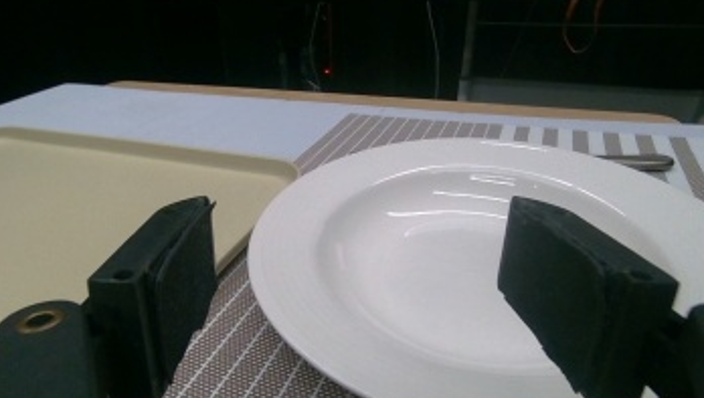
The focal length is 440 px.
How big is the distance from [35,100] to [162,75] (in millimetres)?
1000

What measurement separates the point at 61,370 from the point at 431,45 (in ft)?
5.782

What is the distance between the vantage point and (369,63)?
1799 mm

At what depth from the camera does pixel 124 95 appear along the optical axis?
58.4cm

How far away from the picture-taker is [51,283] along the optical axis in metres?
0.230

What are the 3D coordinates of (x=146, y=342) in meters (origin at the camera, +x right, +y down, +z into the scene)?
(-0.032, 0.023, 0.067)

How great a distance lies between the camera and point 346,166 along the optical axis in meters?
0.273

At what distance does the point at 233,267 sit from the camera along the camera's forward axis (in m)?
0.242

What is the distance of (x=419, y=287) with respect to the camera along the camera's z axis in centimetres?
21.7

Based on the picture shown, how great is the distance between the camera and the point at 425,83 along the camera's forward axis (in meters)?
1.735

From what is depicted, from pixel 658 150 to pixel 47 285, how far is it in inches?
16.75

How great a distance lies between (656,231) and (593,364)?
6.59 inches

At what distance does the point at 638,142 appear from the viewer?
36.3 centimetres

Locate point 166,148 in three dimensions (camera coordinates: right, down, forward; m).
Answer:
(-0.157, -0.043, 0.363)

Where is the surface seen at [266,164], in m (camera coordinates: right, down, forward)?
(-0.066, -0.026, 0.333)

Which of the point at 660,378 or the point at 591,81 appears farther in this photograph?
the point at 591,81

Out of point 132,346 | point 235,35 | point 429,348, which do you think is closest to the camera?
point 132,346

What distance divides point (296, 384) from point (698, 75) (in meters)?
1.724

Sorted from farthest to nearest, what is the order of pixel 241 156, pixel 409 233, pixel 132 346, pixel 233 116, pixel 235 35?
1. pixel 235 35
2. pixel 233 116
3. pixel 241 156
4. pixel 409 233
5. pixel 132 346

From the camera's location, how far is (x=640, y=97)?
1.509 m

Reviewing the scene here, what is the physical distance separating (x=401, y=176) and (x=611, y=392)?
20.5cm

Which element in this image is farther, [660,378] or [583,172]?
[583,172]
